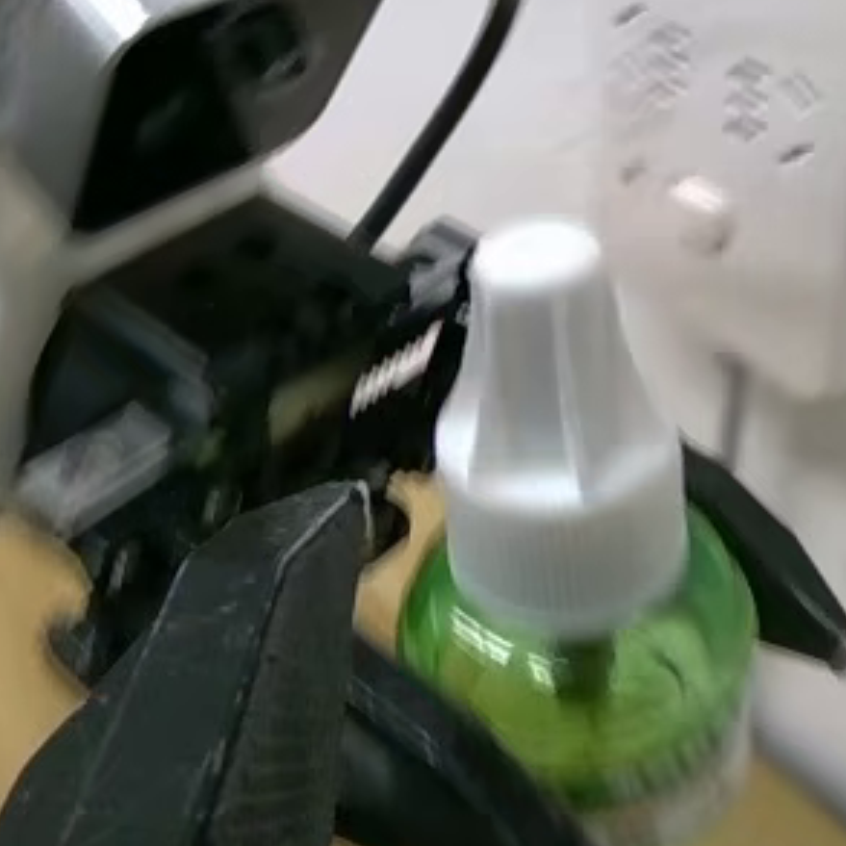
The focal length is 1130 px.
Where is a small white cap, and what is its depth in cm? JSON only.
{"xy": [558, 463], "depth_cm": 13.2}
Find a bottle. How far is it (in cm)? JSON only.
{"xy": [578, 607], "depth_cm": 13.7}
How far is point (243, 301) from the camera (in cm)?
16.4
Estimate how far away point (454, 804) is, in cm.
12.6
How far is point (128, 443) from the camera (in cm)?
15.8
